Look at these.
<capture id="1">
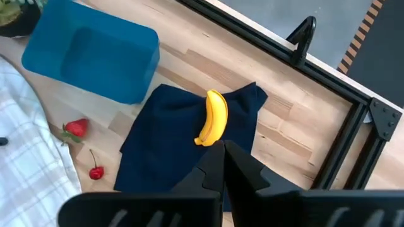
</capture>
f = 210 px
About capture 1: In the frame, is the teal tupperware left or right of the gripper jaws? left
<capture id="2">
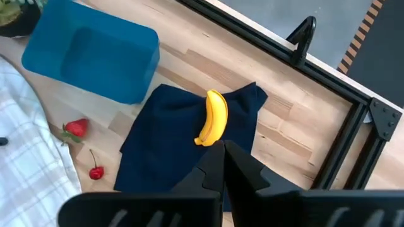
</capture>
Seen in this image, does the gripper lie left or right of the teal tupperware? right
